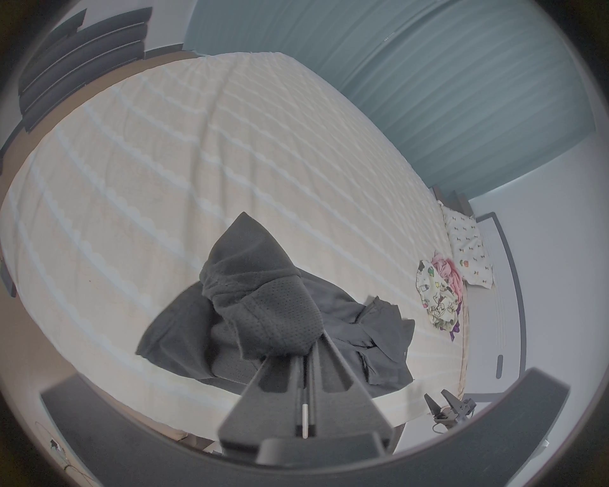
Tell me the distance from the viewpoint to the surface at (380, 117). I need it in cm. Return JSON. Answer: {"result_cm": 106.1}
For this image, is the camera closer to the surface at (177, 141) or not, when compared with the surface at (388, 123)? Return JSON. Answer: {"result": true}
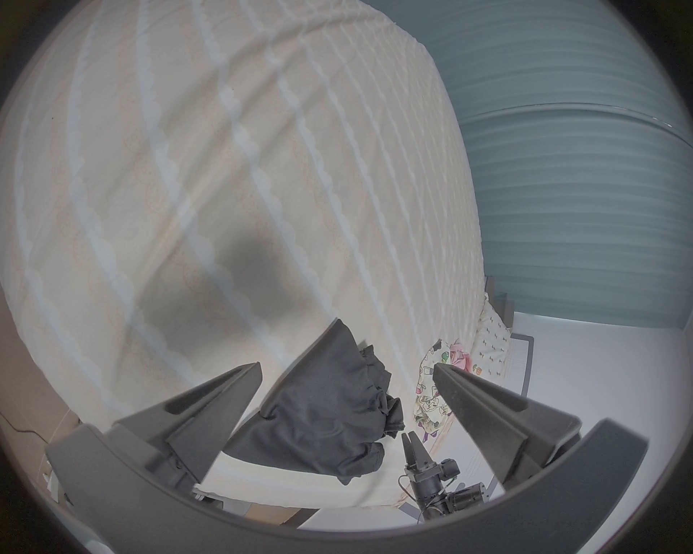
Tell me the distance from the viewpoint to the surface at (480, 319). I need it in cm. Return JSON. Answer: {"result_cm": 110.9}
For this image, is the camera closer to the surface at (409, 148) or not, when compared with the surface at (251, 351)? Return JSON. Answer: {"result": false}
